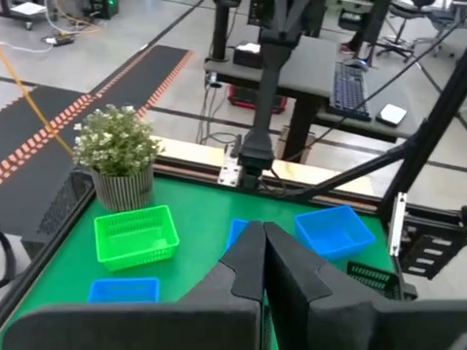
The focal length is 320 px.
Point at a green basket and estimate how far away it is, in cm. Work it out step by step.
Position in the image: (136, 238)
Endpoints: (97, 245), (175, 231)
Size in the image = sqrt((175 - 97)^2 + (245 - 231)^2) = 79 px
Actual size: about 15.2 cm
Depth = focal length * actual size / size in the image = 320 * 15.2 / 79 = 61.6 cm
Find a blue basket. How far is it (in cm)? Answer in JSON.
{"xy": [334, 232], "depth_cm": 75.5}
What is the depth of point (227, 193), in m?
0.818
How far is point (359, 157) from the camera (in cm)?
239.9
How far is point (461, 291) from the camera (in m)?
1.602
